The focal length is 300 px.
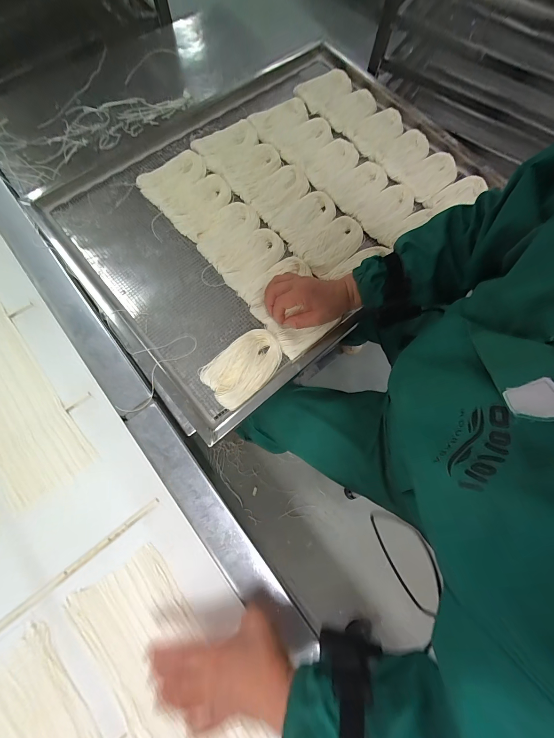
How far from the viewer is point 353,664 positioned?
325mm

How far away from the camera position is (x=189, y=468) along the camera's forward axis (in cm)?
45.8

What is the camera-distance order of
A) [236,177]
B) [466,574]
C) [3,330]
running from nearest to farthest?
[466,574]
[3,330]
[236,177]

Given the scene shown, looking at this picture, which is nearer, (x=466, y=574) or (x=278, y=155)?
(x=466, y=574)

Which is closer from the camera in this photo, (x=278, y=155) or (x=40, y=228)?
(x=40, y=228)

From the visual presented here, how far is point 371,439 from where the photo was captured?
19.24 inches

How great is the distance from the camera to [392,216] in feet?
2.035

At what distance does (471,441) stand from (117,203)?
0.725 m

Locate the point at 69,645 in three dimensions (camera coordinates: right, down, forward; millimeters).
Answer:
(-275, 366, 394)

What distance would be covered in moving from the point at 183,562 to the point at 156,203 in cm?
64.6

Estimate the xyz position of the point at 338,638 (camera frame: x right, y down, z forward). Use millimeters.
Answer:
(75, 326, 360)

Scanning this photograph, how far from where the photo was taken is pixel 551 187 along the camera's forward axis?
277 millimetres

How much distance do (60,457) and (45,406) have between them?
8.4cm

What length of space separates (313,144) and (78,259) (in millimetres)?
566

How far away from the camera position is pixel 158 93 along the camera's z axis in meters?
0.801

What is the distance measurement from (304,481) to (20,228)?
41.31 inches

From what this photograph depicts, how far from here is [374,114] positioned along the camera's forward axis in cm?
72.3

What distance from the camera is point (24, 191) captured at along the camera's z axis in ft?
1.945

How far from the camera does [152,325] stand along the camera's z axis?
54.2cm

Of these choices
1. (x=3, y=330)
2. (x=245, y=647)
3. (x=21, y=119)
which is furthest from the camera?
(x=21, y=119)

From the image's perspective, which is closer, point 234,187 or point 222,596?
point 222,596

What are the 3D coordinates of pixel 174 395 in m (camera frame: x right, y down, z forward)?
(-0.164, 0.043, 0.478)

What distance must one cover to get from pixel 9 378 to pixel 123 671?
451mm
